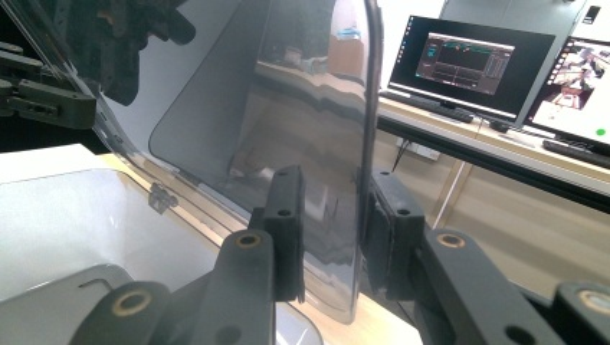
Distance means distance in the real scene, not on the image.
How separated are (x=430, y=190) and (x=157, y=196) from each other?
120.9 cm

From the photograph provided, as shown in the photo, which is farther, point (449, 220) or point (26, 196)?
point (449, 220)

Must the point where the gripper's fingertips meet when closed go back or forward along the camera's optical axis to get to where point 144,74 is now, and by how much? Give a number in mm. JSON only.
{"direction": "forward", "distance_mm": 60}

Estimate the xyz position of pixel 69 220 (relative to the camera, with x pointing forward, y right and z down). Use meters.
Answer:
(0.251, -0.190, 0.040)

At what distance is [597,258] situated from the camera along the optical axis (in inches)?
40.47

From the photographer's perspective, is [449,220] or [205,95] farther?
[449,220]

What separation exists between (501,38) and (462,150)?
79.1cm

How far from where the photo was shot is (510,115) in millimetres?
1338

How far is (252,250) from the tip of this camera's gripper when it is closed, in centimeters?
5.2

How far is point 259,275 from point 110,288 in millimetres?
274

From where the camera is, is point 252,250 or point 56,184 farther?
point 56,184

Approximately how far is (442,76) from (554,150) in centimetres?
56.2

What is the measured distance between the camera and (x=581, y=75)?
1173 mm

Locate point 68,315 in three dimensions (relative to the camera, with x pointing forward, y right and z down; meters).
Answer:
(0.236, -0.180, 0.110)

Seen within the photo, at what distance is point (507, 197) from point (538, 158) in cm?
18.7

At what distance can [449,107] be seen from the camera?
1483mm

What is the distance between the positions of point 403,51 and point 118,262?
1566 mm

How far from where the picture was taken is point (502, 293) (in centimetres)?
5.4

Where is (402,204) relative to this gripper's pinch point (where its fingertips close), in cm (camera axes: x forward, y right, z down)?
(-3.5, 1.6, 0.2)

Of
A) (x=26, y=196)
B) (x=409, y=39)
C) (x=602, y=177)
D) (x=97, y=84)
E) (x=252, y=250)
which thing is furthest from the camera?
(x=409, y=39)

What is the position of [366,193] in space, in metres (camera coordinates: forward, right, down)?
(0.086, 0.017, 0.006)

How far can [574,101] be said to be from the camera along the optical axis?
1199mm

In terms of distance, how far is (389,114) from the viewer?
3.367 feet

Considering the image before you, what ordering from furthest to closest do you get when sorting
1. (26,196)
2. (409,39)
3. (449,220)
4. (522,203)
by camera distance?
(409,39) > (449,220) > (522,203) > (26,196)

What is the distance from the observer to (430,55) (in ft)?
4.826

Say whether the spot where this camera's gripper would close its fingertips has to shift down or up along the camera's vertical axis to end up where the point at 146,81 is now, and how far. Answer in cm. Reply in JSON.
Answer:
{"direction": "up", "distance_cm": 5.8}

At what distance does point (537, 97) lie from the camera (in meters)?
1.266
